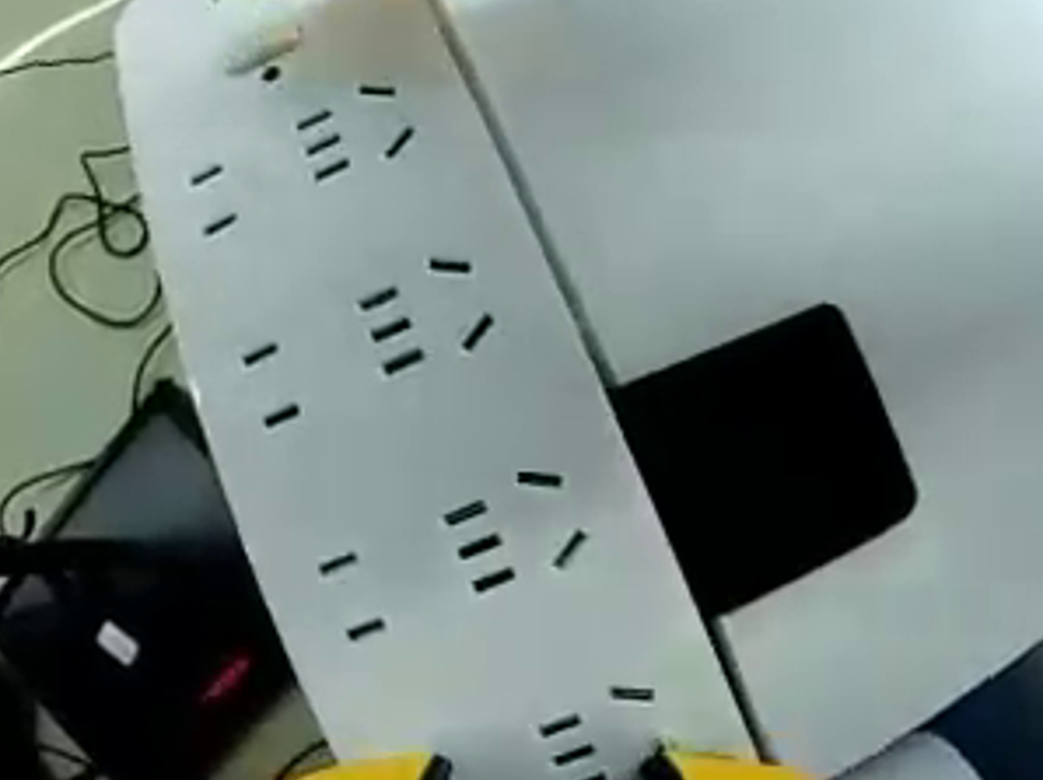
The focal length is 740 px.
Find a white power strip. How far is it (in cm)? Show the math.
Pixel: (453, 529)
Edges: (231, 501), (585, 350)
Span in pixels = √((585 - 231)² + (501 - 350)²) = 385 px
True span ≈ 7.1 cm
Distance = focal length × true span / span in pixels = 740 × 7.1 / 385 = 13.6 cm
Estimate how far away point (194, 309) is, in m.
0.133
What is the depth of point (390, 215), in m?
0.134
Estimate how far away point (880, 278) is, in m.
0.151
